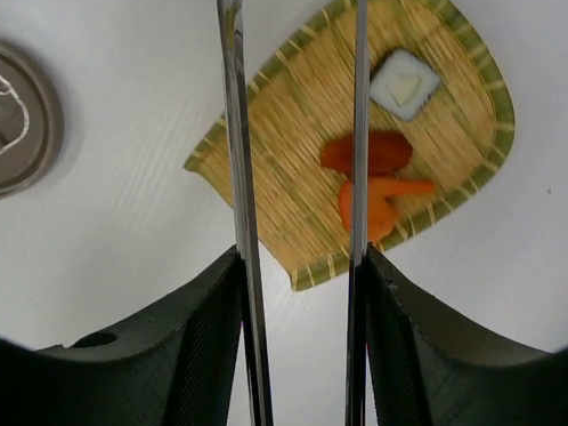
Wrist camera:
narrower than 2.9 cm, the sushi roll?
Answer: no
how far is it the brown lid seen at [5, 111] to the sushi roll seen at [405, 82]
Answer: 28.2 cm
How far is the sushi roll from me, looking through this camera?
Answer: 30.5 cm
